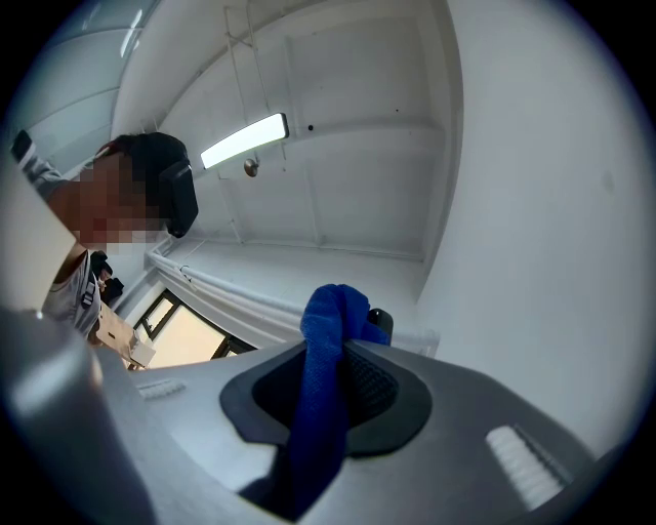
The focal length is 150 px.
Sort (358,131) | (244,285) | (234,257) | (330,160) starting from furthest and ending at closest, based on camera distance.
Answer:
(234,257) > (244,285) > (330,160) > (358,131)

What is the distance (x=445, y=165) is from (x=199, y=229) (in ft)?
14.75

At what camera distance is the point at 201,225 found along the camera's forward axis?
2.86 meters

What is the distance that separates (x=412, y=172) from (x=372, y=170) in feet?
1.28

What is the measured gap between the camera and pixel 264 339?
4.498ft

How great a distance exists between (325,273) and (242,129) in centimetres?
163.8

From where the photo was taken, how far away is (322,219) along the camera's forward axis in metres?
1.95

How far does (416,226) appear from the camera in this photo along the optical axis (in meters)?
1.57

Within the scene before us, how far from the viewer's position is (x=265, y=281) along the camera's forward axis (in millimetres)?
1747

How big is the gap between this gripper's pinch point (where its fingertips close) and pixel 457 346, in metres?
0.70

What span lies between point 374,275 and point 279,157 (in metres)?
1.73

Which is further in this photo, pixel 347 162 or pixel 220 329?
pixel 220 329

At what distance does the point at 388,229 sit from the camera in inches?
67.30

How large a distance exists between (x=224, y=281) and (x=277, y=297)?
60.9cm

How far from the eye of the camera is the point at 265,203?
2.05 meters

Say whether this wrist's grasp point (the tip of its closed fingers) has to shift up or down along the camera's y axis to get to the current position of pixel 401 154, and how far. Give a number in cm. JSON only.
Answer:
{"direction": "up", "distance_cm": 106.5}

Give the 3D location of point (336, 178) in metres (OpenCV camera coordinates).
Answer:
(0.091, -0.907, 1.563)

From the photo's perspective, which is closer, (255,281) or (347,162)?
(347,162)

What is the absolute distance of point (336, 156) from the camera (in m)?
1.41

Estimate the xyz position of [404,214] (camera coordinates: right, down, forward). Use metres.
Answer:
(0.824, -0.518, 1.549)

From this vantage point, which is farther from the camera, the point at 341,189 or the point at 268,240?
the point at 268,240

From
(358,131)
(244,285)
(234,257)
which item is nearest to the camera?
(358,131)

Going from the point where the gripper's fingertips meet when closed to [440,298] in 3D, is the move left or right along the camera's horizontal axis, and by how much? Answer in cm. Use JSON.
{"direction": "right", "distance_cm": 65.1}

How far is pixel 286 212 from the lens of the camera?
80.89 inches

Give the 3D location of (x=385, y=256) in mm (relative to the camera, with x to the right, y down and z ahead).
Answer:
(685, -68, 1785)

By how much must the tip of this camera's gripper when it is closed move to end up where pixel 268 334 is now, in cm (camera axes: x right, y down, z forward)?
(-58.8, 66.0, 129.1)

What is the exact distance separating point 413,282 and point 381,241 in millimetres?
638
